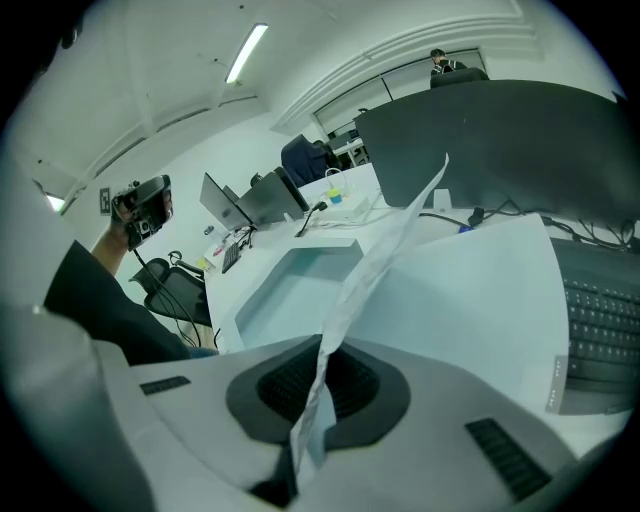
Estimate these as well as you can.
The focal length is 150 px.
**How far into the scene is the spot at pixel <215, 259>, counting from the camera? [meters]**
Approx. 1.179 m.

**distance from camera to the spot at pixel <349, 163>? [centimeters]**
Approx. 326.9 cm.

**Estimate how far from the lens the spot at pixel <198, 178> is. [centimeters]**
Approx. 218.5 cm.

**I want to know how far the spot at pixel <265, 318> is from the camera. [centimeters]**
Approx. 34.4 cm.

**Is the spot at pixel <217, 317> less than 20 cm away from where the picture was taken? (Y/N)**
N.

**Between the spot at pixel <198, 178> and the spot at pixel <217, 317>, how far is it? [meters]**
Approx. 3.142 m.

